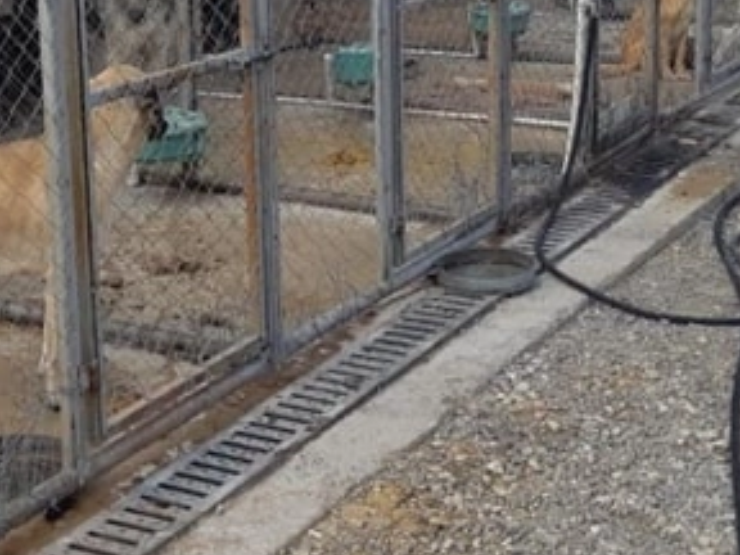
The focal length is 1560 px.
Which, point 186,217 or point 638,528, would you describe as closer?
point 638,528

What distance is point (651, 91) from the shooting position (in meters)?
8.83

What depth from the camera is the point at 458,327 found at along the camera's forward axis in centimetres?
581

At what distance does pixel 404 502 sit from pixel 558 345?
145 cm

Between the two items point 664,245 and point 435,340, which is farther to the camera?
point 664,245

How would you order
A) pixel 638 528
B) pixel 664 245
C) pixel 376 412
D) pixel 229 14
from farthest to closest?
1. pixel 229 14
2. pixel 664 245
3. pixel 376 412
4. pixel 638 528

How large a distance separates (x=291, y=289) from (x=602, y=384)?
6.29 feet

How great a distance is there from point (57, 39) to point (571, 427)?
77.9 inches

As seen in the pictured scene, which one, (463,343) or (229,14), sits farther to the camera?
(229,14)

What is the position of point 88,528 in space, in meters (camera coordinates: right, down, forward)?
(-0.76, 0.68, 4.18)

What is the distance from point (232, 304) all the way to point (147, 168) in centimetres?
182

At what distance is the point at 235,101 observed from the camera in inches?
399

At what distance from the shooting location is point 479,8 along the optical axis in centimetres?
987

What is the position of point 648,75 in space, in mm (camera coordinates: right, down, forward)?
(1522, -1116, 8853)

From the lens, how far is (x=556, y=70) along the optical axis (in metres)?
12.0

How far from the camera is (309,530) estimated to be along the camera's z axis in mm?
4179

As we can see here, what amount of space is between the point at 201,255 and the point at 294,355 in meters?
1.93

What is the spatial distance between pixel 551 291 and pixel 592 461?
169cm

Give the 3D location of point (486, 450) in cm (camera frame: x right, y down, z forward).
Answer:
(34, 51, 472)

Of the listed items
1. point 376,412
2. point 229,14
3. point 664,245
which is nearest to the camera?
point 376,412

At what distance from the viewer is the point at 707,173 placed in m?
8.18

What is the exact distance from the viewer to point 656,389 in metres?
5.20

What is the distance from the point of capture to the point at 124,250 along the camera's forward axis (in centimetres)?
738
